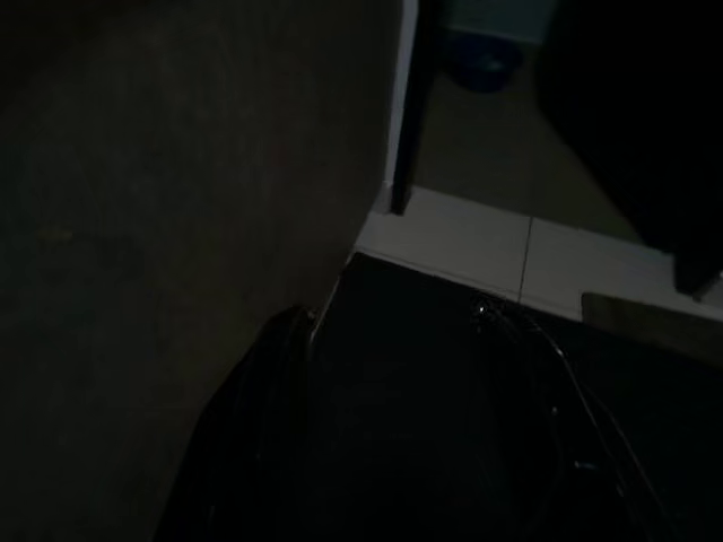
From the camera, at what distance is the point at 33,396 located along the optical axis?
8.83 inches

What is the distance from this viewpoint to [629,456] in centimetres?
6.3

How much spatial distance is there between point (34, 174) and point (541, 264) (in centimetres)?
101.4

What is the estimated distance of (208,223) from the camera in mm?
336

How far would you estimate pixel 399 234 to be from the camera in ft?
3.510

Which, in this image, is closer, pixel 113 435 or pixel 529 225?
pixel 113 435

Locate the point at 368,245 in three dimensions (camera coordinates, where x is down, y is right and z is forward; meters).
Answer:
(-0.047, 0.013, 1.040)

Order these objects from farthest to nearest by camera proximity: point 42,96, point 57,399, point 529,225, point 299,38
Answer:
point 529,225 > point 299,38 > point 57,399 > point 42,96

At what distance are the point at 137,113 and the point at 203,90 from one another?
60 millimetres

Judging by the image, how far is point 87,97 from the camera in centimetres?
20.0

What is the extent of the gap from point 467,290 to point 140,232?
0.808 metres

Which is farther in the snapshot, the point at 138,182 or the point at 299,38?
the point at 299,38

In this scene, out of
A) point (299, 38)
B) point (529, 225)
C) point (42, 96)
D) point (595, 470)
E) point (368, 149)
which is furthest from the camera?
point (529, 225)

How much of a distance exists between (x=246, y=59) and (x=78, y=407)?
0.246 meters

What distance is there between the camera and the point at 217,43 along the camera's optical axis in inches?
11.01

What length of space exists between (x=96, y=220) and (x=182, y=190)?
71mm

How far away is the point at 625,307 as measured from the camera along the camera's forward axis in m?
0.982

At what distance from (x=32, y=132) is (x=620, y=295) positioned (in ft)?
3.570

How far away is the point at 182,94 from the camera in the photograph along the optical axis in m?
0.262

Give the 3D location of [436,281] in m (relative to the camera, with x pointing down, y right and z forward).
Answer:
(0.034, 0.160, 0.995)

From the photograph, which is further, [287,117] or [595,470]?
[287,117]

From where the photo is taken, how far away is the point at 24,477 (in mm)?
239

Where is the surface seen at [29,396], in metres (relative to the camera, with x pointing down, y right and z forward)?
(0.064, -0.163, 0.223)
